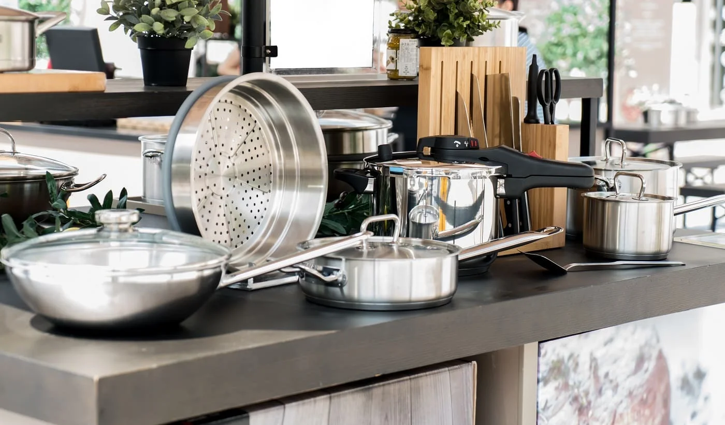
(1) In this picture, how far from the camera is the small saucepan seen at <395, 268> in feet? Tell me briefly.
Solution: It's roughly 6.6 feet from the lens.
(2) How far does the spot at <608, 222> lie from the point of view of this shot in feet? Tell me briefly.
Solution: Maybe 7.9 feet.
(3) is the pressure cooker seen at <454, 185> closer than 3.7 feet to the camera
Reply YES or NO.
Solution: NO.
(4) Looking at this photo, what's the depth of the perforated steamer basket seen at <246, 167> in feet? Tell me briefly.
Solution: Roughly 7.6 feet from the viewpoint.
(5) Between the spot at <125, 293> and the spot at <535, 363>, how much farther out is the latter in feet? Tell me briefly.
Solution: The spot at <535, 363> is 1.3 feet farther back.
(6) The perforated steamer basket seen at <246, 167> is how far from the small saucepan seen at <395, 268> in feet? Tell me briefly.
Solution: Approximately 1.3 feet.
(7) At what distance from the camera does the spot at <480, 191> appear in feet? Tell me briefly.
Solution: The camera is 7.3 feet from the spot at <480, 191>.
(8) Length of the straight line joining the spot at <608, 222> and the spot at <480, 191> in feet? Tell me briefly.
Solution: Just about 0.9 feet.
